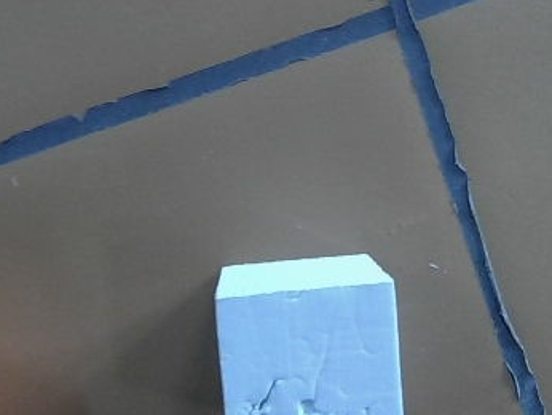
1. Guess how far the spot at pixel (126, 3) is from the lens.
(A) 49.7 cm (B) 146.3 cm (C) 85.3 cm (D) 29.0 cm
(D)
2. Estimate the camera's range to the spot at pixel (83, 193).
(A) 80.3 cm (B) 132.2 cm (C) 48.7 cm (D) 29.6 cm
(D)
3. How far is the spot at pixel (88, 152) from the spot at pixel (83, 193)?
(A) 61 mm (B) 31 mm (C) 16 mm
(C)
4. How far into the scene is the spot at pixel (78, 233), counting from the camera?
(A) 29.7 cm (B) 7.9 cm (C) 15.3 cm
(A)
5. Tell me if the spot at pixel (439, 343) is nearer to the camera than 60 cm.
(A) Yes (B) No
(A)
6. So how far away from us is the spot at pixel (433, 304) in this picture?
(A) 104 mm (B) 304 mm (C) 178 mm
(B)
